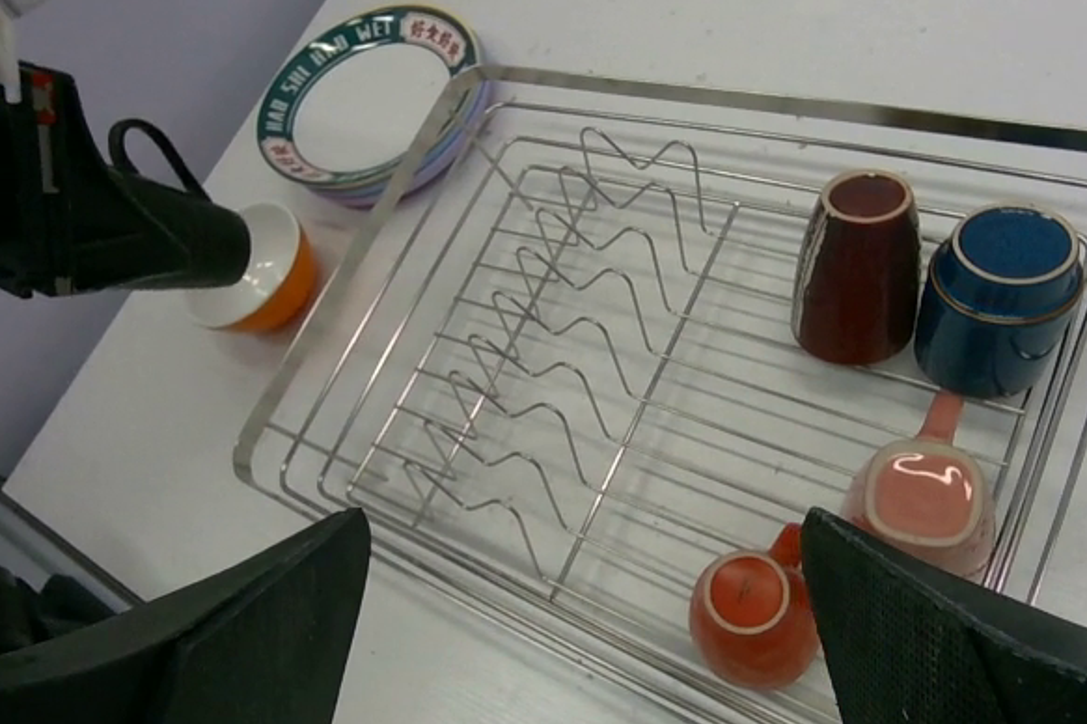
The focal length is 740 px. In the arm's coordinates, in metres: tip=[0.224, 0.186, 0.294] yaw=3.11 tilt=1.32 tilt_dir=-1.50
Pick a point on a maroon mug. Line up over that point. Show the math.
Maroon mug: at (858, 262)
Where the gripper would land: (741, 630)
Gap right in the image ~ 0.072 m
Gap up in the image ~ 0.164 m
Image right, in the arm's axes = (cos(yaw), sin(yaw)) = (cos(3.11), sin(3.11)) = (-1.000, 0.032)
Image up, in the arm's axes = (-sin(yaw), cos(yaw)) = (-0.032, -1.000)
Move = gap right * image right + gap up * image up = 0.072 * (-1.000, 0.032) + 0.164 * (-0.032, -1.000) = (-0.077, -0.162) m
New position = tip + move = (0.224, 0.186) + (-0.077, -0.162) = (0.147, 0.024) m
Distance to move = sqrt((-0.077)**2 + (-0.162)**2) = 0.179 m
Lined up before the move (within 0.02 m)? 0.179 >= 0.02, so no
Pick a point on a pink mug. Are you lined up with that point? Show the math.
Pink mug: at (920, 495)
Where the gripper would land: (741, 630)
Gap right in the image ~ 0.079 m
Gap up in the image ~ 0.044 m
Image right, in the arm's axes = (cos(yaw), sin(yaw)) = (cos(3.11), sin(3.11)) = (-1.000, 0.032)
Image up, in the arm's axes = (-sin(yaw), cos(yaw)) = (-0.032, -1.000)
Move = gap right * image right + gap up * image up = 0.079 * (-1.000, 0.032) + 0.044 * (-0.032, -1.000) = (-0.080, -0.041) m
New position = tip + move = (0.224, 0.186) + (-0.080, -0.041) = (0.144, 0.145) m
Distance to move = sqrt((-0.080)**2 + (-0.041)**2) = 0.090 m
Lined up (within 0.02 m)? 0.090 >= 0.02, so no
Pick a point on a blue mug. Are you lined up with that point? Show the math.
Blue mug: at (1004, 292)
Where the gripper would land: (741, 630)
Gap right in the image ~ 0.128 m
Gap up in the image ~ 0.131 m
Image right, in the arm's axes = (cos(yaw), sin(yaw)) = (cos(3.11), sin(3.11)) = (-1.000, 0.032)
Image up, in the arm's axes = (-sin(yaw), cos(yaw)) = (-0.032, -1.000)
Move = gap right * image right + gap up * image up = 0.128 * (-1.000, 0.032) + 0.131 * (-0.032, -1.000) = (-0.132, -0.127) m
New position = tip + move = (0.224, 0.186) + (-0.132, -0.127) = (0.092, 0.059) m
Distance to move = sqrt((-0.132)**2 + (-0.127)**2) = 0.183 m
Lined up (within 0.02 m)? 0.183 >= 0.02, so no
